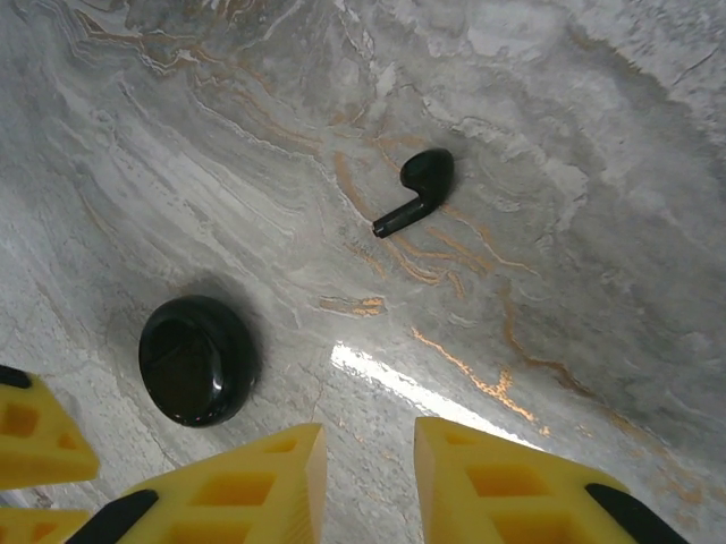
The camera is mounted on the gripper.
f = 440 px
> Do you agree or disagree: the gripper isn't to the right of the black disc in the wrist camera image.
disagree
> After rotating the image 180 degrees, does the black earbud near (427, 172) appear to the left of the black disc?
yes
